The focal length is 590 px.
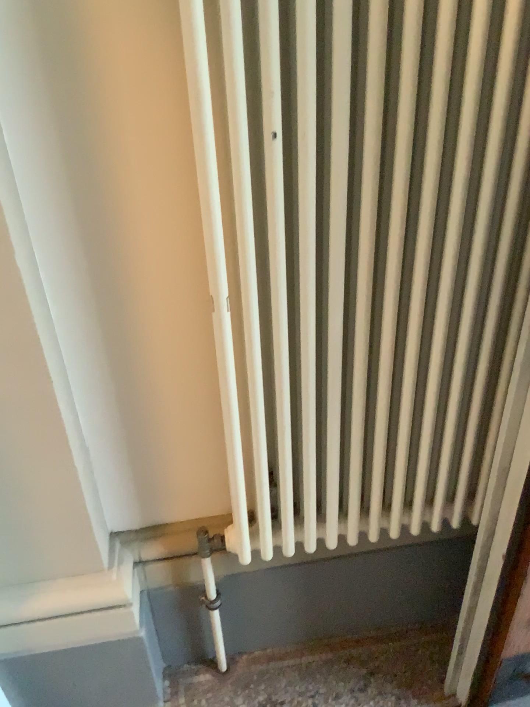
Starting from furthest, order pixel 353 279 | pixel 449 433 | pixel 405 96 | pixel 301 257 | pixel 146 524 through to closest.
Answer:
pixel 146 524, pixel 449 433, pixel 353 279, pixel 301 257, pixel 405 96

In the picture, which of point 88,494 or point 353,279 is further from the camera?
point 88,494

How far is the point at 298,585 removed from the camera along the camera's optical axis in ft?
4.57

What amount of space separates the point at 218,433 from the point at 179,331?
0.84ft

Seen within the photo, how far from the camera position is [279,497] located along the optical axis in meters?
1.14

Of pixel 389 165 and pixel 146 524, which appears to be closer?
pixel 389 165

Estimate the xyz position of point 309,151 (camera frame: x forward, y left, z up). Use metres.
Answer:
(0.80, -0.06, 0.27)

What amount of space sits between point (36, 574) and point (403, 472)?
2.47ft

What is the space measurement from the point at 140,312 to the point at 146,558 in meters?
0.57

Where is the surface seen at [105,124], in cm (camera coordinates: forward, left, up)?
(86, 23, 33)

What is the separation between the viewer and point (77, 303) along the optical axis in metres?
1.00

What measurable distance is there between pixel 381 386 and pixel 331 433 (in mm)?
127

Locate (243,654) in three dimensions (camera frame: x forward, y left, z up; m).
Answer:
(1.47, 0.05, -0.77)

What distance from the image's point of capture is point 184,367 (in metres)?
1.10

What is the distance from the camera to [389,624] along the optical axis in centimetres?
152

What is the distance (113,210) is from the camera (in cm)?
93

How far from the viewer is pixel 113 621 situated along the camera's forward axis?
1199mm

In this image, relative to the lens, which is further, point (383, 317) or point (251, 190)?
point (383, 317)

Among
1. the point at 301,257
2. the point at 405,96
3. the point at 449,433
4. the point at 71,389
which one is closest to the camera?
the point at 405,96

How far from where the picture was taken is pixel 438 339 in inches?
39.9

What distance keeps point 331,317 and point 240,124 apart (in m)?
0.34

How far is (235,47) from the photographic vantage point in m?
0.80

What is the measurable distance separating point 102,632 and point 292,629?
0.50m
